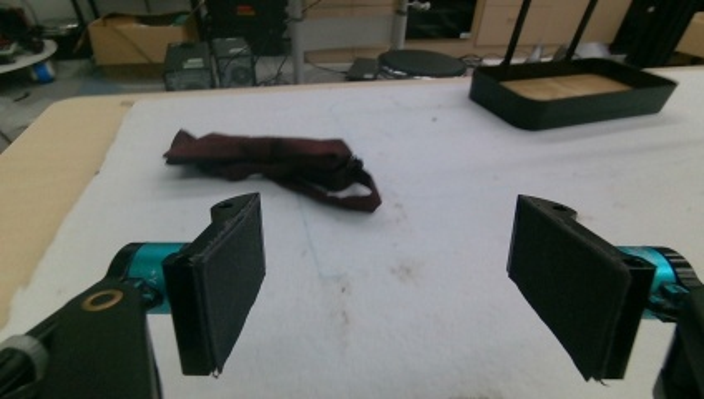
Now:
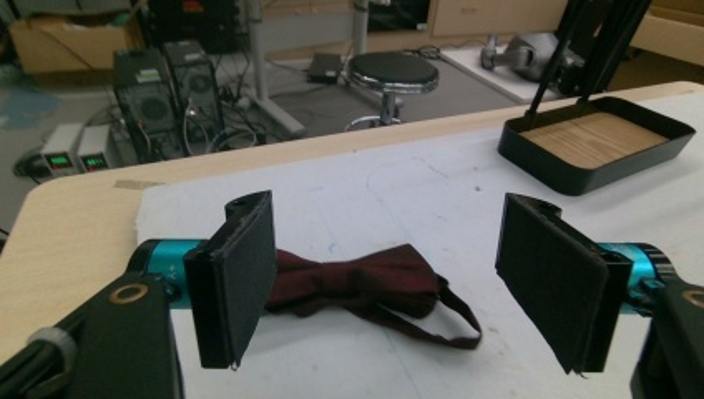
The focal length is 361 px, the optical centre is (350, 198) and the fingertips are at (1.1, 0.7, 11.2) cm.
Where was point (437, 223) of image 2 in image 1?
[382, 137]
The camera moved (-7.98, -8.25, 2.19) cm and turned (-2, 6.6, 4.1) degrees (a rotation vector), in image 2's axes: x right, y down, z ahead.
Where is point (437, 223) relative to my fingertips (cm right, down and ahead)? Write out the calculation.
Match in image 1: (382, 137)
Lens distortion: small
With the camera's turn undone = (382, 137) rotated by (2, -6.6, -4.1) degrees = (336, 123)
Shift in x = 336 - 437 = -101 px
Pixels from centre = 336 - 350 = -14 px
Depth = (focal length · move right - pixels from centre · move ahead) / shift = (361 · (-7.98) - (-14) · 2.19) / (-101) = (-2880.78 - (-30.66)) / (-101) = -2850.12 / (-101) = 28.2 cm
Right of the camera = (x - centre x) · depth / focal length = (437 - 350) · 28.2 / 361 = 6.8 cm
Down from the camera = (y - centre y) · depth / focal length = (223 - 198) · 28.2 / 361 = 2.0 cm
Offset = (right, down, depth) - fingertips = (6.8, 2.0, 28.2) - (1.1, 0.7, 11.2) = (5.7, 1.3, 17.0) cm
Is that point where the fingertips would close? no
